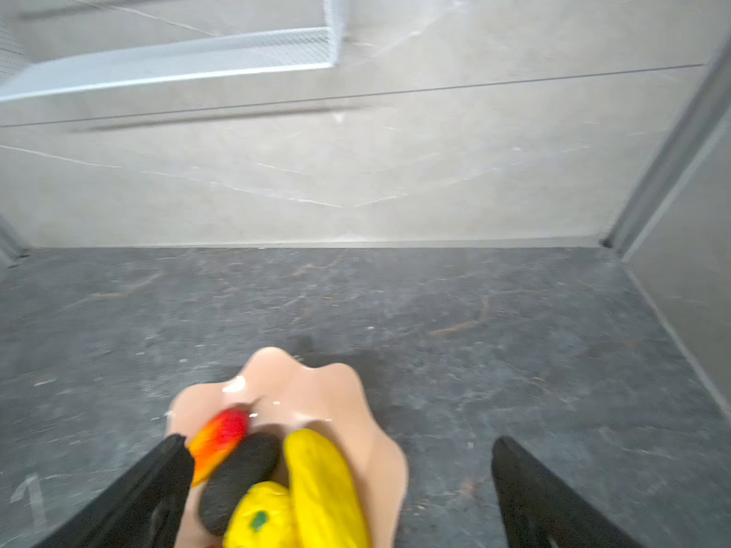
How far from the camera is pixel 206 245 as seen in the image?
0.593 m

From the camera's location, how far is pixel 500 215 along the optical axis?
512 millimetres

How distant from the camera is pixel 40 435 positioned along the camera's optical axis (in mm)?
360

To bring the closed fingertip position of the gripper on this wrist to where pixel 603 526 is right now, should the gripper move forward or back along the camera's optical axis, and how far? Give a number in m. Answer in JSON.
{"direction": "back", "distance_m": 0.031}

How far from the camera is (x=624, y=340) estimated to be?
0.422m

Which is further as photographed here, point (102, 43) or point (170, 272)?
point (170, 272)

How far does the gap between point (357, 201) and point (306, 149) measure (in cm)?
11.2

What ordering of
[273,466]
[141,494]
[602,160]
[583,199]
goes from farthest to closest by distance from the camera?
1. [583,199]
2. [602,160]
3. [273,466]
4. [141,494]

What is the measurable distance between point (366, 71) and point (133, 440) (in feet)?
1.665

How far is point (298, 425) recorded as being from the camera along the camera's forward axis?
1.143 feet

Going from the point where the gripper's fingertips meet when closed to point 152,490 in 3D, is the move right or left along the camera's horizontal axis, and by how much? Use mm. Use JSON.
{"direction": "left", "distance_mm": 45}

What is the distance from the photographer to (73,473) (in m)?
0.332

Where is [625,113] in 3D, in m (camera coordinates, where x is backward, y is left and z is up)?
(-0.407, -0.323, 0.188)

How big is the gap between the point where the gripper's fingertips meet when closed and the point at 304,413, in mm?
282

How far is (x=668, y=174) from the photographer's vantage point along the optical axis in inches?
18.26

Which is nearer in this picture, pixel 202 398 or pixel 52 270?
pixel 202 398

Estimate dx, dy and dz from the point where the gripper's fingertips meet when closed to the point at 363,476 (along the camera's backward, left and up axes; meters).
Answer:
(-0.209, -0.005, -0.137)

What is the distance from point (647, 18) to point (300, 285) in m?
0.515

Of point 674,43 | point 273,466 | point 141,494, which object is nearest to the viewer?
point 141,494

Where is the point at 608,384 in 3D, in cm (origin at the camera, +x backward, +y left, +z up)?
(-38.5, -28.6, -12.2)

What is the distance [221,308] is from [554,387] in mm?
477

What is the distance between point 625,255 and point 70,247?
3.463 ft

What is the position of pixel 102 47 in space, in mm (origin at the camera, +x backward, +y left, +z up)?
(-381, 348, 280)

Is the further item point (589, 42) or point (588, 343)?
point (588, 343)

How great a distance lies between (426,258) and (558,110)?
258 millimetres

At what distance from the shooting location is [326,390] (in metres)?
0.345

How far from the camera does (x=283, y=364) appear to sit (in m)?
0.350
